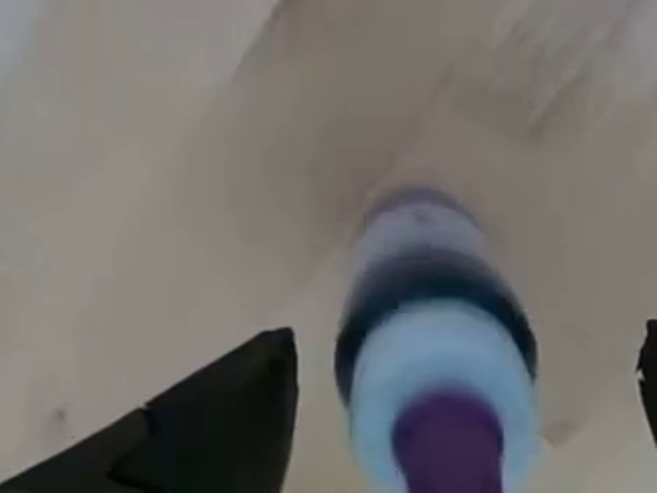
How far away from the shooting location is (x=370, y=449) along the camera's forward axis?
8.7cm

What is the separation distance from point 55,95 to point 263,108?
5.4 cm

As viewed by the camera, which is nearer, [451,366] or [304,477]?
[451,366]

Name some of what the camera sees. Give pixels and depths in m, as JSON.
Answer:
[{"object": "purple food coloring bottle", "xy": [435, 360], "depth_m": 0.082}]

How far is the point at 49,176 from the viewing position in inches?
7.27

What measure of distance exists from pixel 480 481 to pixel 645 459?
152 mm

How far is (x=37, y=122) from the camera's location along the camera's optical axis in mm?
181

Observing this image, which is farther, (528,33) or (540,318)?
(540,318)

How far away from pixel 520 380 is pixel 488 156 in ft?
0.32

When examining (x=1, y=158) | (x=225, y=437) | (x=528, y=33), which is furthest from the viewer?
(x=1, y=158)

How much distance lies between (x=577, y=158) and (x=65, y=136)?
0.14 meters

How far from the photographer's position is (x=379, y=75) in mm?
170

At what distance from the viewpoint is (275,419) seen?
9.3 centimetres

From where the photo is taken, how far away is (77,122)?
0.18m

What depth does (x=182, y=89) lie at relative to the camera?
17.5 centimetres

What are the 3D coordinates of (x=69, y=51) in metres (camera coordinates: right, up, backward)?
(-0.066, 0.050, -0.175)

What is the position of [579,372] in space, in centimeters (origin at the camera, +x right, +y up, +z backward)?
(7.5, -3.8, -18.9)

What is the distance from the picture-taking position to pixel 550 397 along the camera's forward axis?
192 mm
